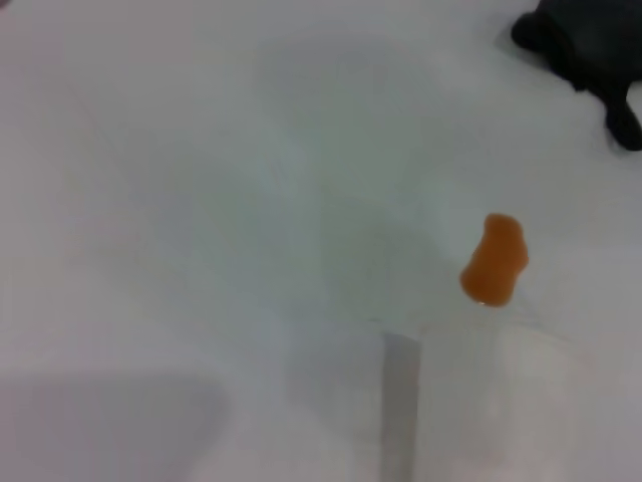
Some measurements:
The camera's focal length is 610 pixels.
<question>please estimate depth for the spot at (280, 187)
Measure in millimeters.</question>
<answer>About 325 mm.</answer>
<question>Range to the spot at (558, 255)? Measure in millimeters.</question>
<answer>About 332 mm.</answer>
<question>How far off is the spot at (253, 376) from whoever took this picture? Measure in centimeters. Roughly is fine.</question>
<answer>About 28 cm.</answer>
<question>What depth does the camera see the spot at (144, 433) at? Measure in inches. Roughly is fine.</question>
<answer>About 11 in.</answer>
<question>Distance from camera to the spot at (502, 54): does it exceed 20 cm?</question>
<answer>Yep.</answer>
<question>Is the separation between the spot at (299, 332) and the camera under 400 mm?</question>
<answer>Yep.</answer>
